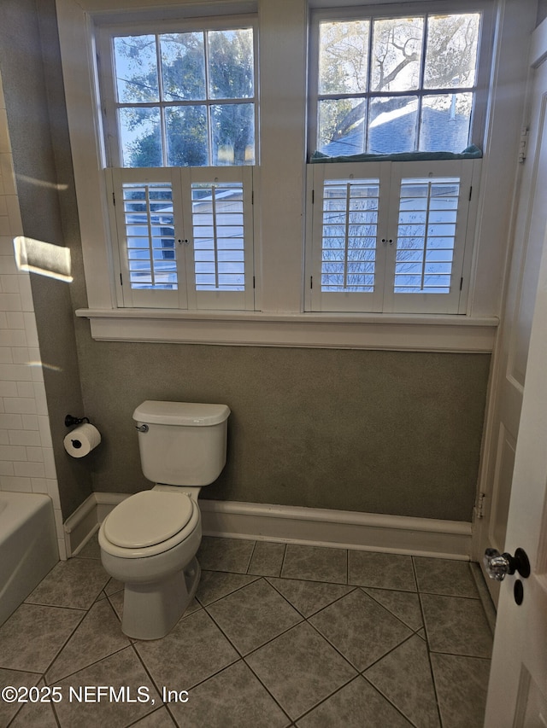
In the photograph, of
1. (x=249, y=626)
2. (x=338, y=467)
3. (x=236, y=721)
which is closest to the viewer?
(x=236, y=721)

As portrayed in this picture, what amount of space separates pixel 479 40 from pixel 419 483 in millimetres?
1849

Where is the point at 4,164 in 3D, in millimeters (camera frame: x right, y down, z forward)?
(-1028, -765, 1695)

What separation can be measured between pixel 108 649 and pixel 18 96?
6.96 ft

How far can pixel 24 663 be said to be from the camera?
1.58 meters

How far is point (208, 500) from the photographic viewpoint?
2.25 metres

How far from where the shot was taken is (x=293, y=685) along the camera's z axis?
4.95 ft

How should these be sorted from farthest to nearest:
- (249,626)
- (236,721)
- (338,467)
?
(338,467)
(249,626)
(236,721)

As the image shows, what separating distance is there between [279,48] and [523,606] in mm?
1951

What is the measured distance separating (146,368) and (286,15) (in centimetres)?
157

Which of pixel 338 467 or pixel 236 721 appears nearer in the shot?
pixel 236 721

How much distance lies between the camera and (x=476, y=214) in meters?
1.78

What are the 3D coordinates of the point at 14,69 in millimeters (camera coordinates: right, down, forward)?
(-980, -1118, 1680)

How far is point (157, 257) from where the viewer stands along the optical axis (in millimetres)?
2023

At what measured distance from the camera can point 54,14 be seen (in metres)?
1.82

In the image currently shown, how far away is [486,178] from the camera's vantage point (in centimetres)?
171

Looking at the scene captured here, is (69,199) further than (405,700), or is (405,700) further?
(69,199)

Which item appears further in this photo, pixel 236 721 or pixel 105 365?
pixel 105 365

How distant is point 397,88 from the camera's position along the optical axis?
1.78 m

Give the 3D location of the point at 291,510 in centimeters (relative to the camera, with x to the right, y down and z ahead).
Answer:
(9, 73, 220)

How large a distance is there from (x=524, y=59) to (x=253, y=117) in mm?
1027

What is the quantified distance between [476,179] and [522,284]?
0.48m

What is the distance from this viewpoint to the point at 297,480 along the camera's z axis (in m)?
2.17
